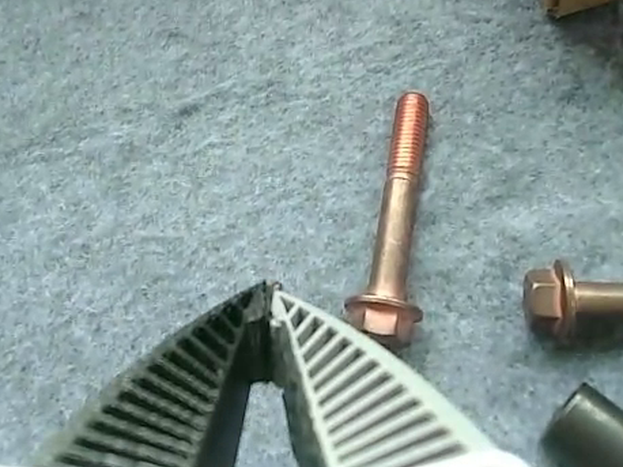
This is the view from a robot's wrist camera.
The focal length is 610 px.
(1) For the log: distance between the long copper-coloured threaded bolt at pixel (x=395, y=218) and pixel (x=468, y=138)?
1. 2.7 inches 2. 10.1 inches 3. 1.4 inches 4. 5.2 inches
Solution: 3
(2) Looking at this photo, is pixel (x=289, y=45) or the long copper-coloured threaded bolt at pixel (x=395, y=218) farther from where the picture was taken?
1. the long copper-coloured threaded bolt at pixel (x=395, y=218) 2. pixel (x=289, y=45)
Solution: 2
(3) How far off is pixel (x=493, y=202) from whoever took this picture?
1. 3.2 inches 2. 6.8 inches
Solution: 2
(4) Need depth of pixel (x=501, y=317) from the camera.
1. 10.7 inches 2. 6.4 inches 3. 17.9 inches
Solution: 2
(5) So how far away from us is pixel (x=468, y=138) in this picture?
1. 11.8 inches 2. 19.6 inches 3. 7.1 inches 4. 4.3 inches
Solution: 3
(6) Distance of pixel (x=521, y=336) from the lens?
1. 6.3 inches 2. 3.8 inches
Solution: 1
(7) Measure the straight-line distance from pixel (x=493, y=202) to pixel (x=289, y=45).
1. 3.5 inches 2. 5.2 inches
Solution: 1
